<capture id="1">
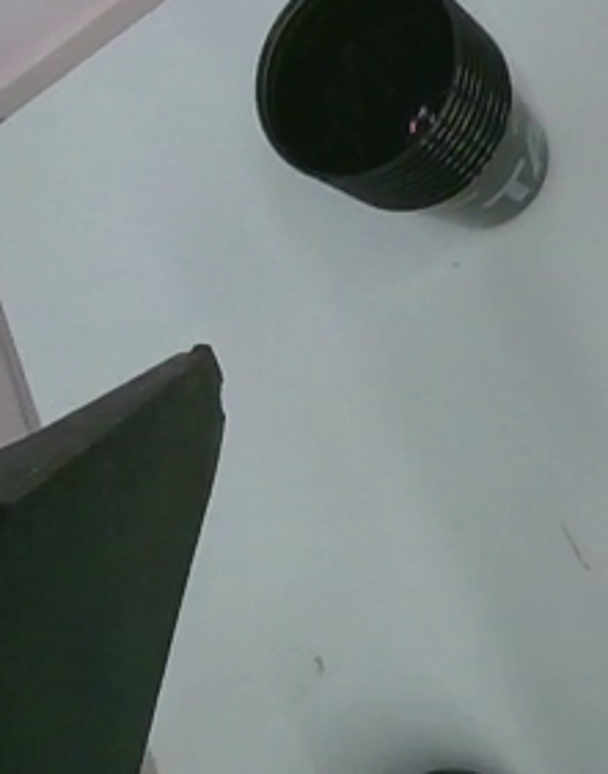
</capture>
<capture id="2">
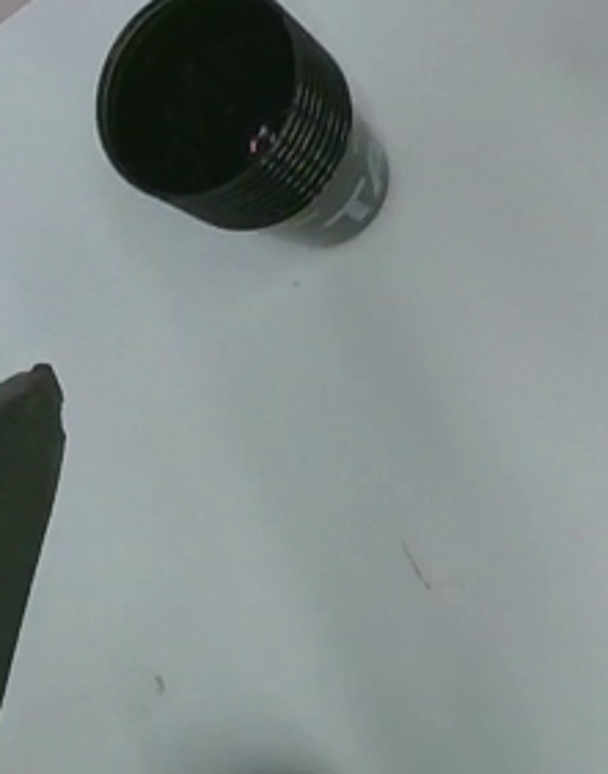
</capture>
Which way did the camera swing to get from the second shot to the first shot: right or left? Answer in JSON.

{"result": "left"}

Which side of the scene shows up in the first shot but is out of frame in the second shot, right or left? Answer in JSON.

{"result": "left"}

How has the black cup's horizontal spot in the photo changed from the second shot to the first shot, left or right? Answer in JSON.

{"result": "right"}

